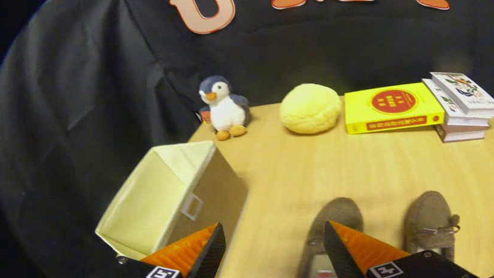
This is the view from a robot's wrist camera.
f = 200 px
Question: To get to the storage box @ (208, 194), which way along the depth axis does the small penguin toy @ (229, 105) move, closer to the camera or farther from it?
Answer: closer

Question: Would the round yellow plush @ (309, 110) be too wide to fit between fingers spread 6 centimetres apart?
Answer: yes

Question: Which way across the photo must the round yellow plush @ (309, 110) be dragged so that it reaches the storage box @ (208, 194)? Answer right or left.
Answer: left

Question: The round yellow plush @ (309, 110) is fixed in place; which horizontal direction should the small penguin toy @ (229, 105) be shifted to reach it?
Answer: right

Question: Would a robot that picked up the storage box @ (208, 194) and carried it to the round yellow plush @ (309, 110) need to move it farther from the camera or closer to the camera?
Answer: farther

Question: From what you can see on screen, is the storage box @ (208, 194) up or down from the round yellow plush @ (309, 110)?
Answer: down

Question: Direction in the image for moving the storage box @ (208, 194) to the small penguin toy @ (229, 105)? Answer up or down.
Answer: up

